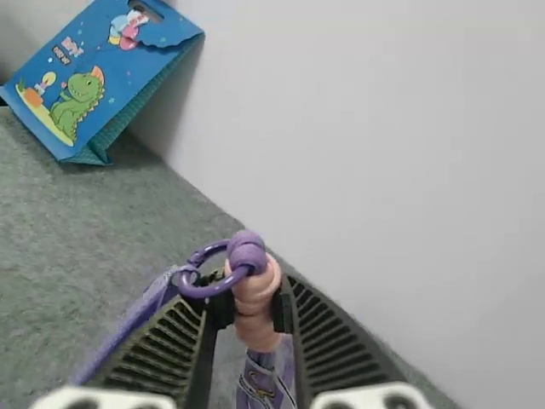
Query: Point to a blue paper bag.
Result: (x=94, y=81)
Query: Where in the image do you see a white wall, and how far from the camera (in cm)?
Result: (x=383, y=127), 43.5cm
